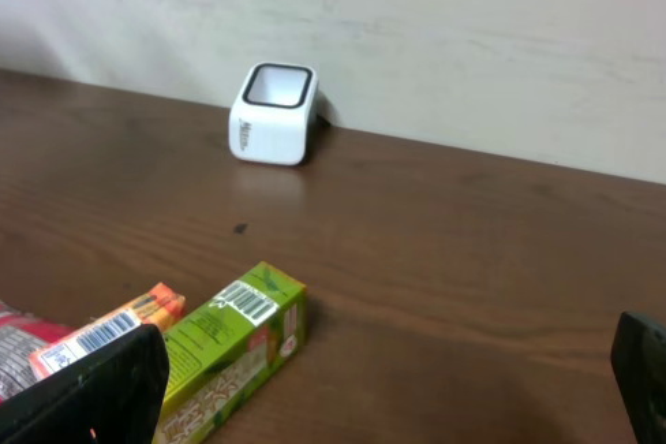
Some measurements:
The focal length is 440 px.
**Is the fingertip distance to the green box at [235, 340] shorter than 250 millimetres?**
yes

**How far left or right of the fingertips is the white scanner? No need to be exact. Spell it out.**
one hundred twenty millimetres to the left

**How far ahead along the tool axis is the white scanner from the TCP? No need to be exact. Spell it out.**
four hundred eight millimetres

